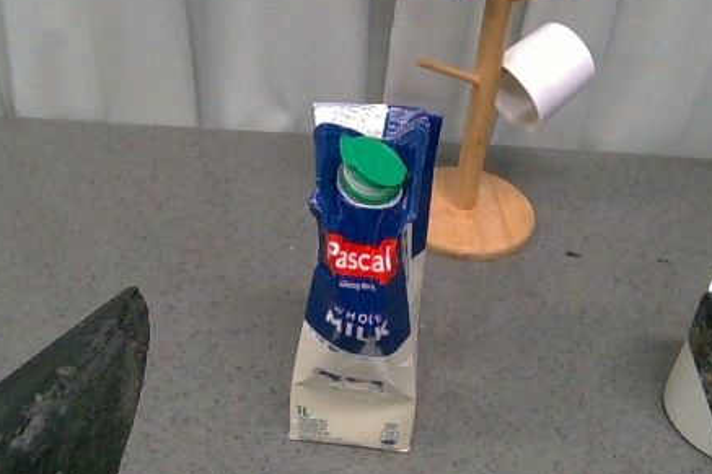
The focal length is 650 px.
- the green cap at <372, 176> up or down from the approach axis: down
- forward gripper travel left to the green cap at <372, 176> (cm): 18.0
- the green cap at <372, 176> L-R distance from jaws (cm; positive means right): -0.2
